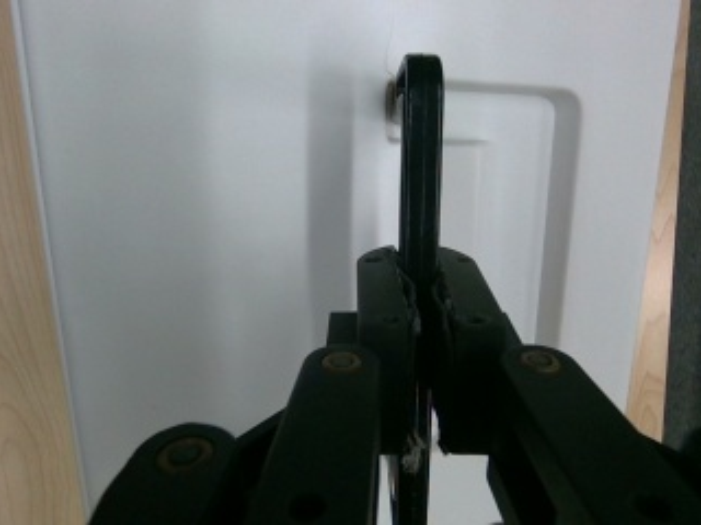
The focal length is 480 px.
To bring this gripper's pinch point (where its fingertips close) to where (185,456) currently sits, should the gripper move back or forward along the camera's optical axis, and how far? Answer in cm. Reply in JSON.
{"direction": "back", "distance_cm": 5.4}

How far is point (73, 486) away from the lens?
0.287 metres

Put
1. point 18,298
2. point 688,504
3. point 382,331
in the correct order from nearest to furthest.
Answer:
point 688,504 → point 382,331 → point 18,298

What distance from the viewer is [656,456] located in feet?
0.171

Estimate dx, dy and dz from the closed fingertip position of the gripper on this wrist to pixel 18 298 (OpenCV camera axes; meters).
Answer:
(-0.194, 0.013, 0.154)

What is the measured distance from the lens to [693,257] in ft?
3.703

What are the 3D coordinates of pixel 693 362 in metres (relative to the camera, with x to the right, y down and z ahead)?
(0.889, 0.259, 1.184)

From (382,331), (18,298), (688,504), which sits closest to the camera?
(688,504)

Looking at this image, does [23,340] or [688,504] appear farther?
[23,340]

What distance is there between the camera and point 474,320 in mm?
78

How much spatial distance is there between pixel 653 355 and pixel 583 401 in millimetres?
389

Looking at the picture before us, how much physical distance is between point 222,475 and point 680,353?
142.1 cm

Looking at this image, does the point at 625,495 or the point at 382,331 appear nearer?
the point at 625,495

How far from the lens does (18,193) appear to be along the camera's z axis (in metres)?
0.259

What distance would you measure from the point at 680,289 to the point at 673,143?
3.225ft

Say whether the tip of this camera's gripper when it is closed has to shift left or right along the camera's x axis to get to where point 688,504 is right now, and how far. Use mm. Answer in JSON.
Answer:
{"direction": "right", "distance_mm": 20}

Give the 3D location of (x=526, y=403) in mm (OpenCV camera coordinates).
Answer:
(23, 19, 62)

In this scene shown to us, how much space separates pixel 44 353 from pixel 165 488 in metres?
0.268

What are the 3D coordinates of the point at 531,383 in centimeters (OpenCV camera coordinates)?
(2.6, 1.7, 6.6)

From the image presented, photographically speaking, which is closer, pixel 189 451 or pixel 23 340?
pixel 189 451

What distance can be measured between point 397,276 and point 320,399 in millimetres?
36

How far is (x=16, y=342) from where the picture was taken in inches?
10.59

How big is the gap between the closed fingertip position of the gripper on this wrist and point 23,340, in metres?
0.253

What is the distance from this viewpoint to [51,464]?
0.927 feet

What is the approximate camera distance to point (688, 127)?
106.6 cm

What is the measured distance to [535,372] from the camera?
0.068 meters
